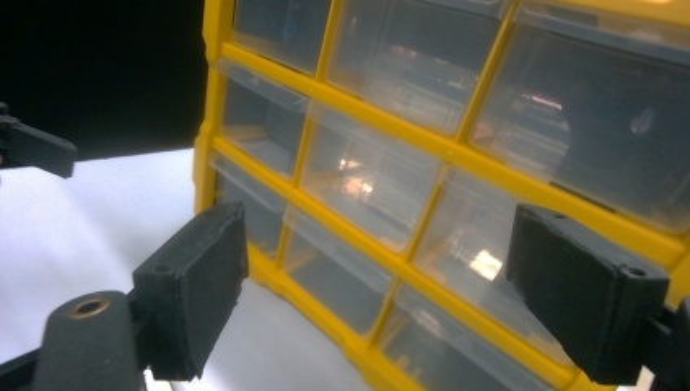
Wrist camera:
Input: How far does the spot at <489, 121> lie from the point of view of this shot?
A. 39.2 cm
B. 20.9 cm
C. 11.2 cm
Output: B.
Input: distance from the spot at <313, 308> to the spot at <422, 173>?
A. 8.6 cm
B. 17.0 cm
C. 66.8 cm
D. 33.7 cm
Output: B.
Input: Depth of the spot at <441, 302> from the viewer?
A. 24.6 cm
B. 11.7 cm
Output: A.
Input: how far apart the spot at <489, 121> and the spot at <227, 287>
A. 18.1 cm
B. 8.8 cm
Output: A.
Input: How much more distant from the viewpoint is the spot at <313, 308> than the spot at <422, 173>?
A. 8.5 cm
B. 4.9 cm
Output: A.
